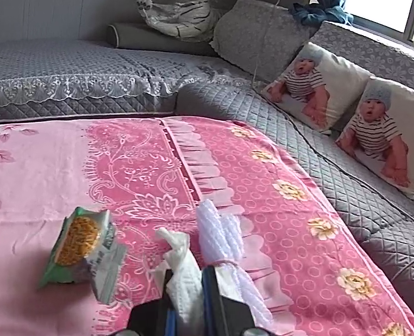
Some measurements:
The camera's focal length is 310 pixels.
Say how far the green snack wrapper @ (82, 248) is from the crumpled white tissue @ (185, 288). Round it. around 14 centimeters
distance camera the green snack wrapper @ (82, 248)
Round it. around 22 centimeters
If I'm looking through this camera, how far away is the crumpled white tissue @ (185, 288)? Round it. around 10 centimeters
